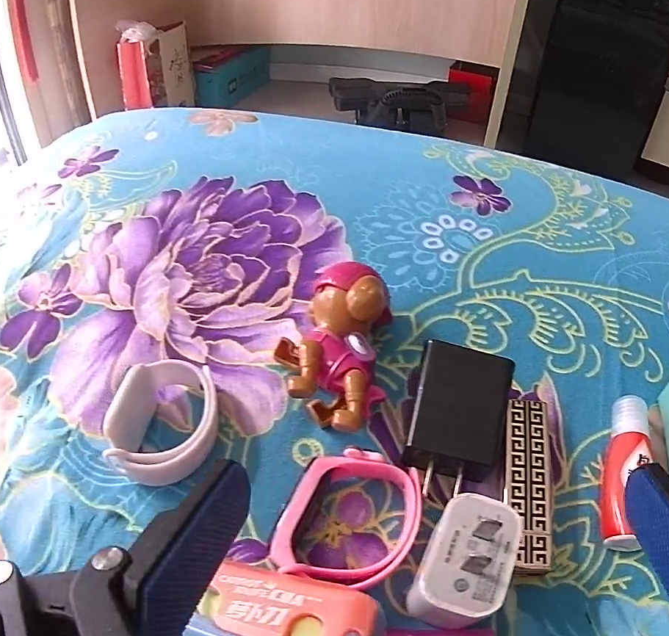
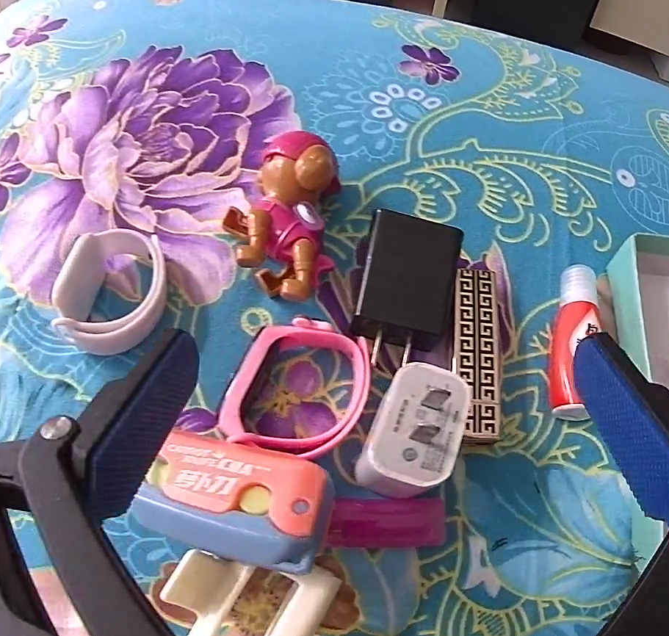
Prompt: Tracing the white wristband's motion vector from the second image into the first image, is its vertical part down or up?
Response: Down.

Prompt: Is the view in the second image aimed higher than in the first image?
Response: No.

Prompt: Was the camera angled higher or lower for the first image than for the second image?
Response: Higher.

